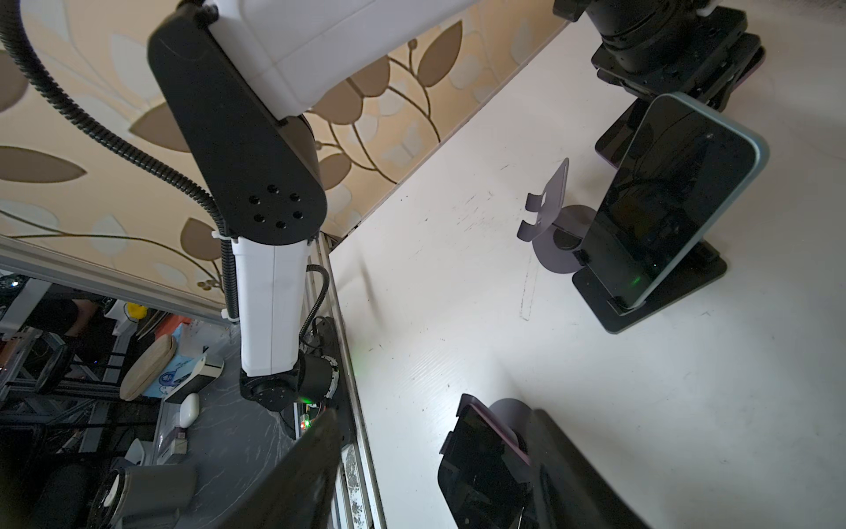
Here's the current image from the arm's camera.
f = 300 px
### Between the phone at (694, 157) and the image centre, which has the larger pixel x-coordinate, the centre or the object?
the object

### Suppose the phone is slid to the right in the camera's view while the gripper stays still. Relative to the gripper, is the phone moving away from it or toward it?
away from it

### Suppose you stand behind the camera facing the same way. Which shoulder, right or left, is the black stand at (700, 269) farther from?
left

